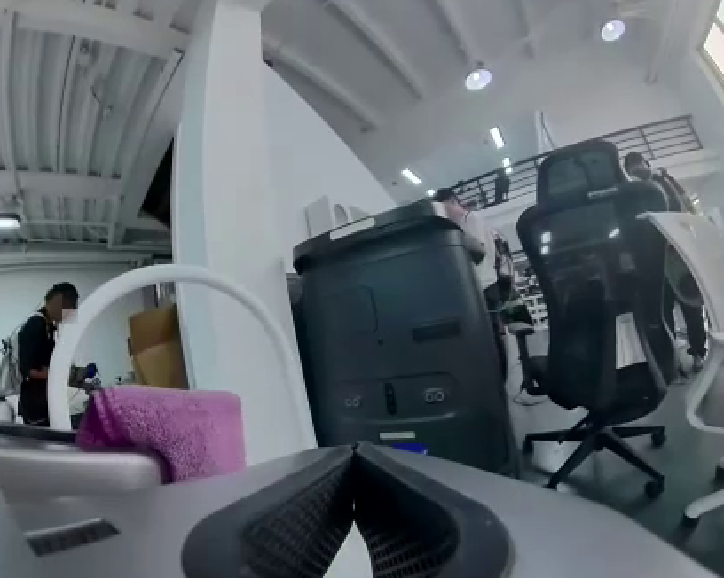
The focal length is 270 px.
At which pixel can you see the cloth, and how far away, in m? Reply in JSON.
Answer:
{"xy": [162, 431], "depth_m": 0.081}

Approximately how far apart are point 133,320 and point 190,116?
110.9 cm

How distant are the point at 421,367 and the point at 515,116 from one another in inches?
237.41

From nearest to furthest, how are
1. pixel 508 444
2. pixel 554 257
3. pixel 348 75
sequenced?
1. pixel 508 444
2. pixel 554 257
3. pixel 348 75

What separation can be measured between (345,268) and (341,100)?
5546 millimetres

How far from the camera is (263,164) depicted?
0.797 m

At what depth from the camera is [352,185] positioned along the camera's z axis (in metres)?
2.845

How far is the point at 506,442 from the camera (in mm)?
598

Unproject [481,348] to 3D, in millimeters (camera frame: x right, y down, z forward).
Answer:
(299, 144, 627)

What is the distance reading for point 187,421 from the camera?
0.090 metres

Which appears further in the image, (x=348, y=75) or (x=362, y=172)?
(x=348, y=75)

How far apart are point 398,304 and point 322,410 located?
39.8cm

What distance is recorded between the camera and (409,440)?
633mm

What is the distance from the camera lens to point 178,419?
87 mm

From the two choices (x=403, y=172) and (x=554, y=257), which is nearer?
(x=554, y=257)

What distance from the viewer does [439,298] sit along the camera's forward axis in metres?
0.652

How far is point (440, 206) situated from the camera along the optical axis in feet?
2.156

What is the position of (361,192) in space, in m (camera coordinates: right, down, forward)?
(-0.006, -1.093, 2.962)
